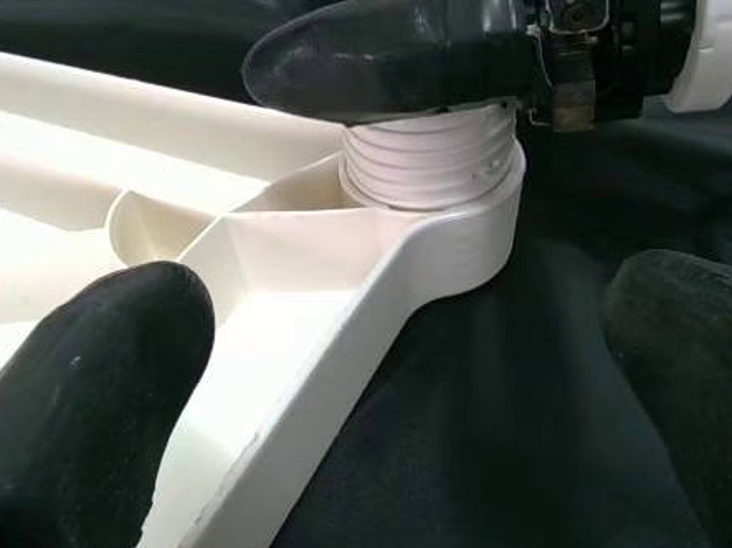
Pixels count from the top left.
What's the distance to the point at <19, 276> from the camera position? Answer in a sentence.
The camera is separated from the point at <19, 276> by 0.176 m.
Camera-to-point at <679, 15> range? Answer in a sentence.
The point at <679, 15> appears at a camera distance of 0.127 m.
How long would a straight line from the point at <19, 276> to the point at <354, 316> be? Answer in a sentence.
Measured point to point, the point at <19, 276> and the point at <354, 316> are 0.095 m apart.
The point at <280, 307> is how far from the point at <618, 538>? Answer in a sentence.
The straight-line distance between the point at <618, 538> and the point at <280, 307> is 0.093 m.
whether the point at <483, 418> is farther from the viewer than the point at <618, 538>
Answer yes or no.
yes
